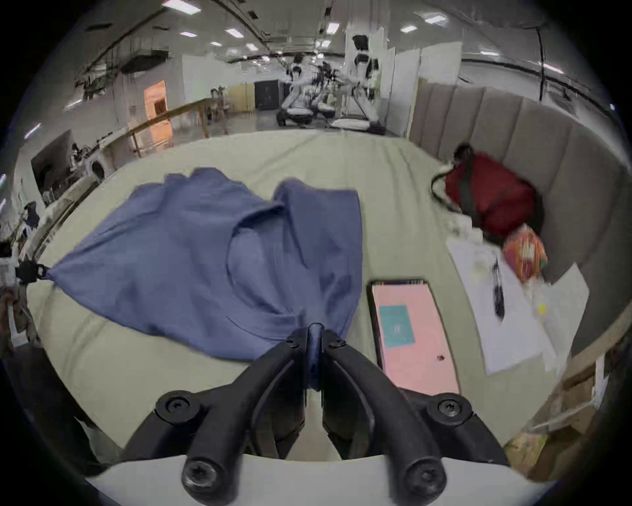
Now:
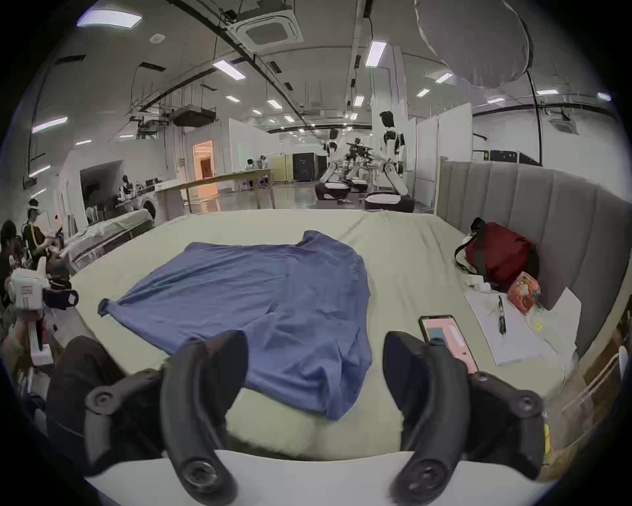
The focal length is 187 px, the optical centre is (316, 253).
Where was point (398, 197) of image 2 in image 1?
[367, 122]
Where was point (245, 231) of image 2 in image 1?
[170, 167]
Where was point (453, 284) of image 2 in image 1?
[428, 227]
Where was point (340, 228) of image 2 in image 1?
[281, 148]
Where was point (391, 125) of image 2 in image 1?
[364, 48]
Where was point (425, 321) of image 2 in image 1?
[376, 290]
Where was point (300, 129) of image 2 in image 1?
[265, 58]
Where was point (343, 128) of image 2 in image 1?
[312, 55]
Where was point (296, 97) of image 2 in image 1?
[261, 25]
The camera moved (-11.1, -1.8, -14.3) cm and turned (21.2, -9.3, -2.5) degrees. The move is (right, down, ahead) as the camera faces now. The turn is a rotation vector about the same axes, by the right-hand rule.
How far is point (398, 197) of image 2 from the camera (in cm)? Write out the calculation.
Same point in image 1: (367, 122)
Lens distortion: too large to triangulate
Depth by eye: about 233.1 cm
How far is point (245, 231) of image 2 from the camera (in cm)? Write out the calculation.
Same point in image 1: (170, 167)
Lens distortion: too large to triangulate
Depth by eye: about 81.2 cm
